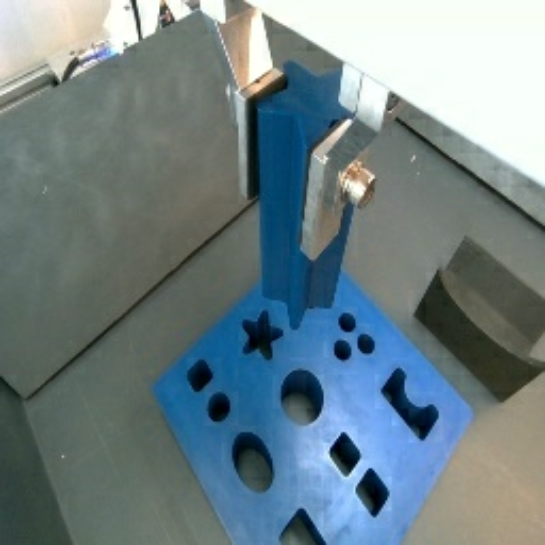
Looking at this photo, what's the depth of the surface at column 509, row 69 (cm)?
6.1
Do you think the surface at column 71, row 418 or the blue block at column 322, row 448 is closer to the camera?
blue block at column 322, row 448
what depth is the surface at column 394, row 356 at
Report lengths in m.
0.350
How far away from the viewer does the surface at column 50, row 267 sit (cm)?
37.9
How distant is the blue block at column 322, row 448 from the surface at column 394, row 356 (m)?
0.108
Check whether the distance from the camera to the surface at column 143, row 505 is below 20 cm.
no
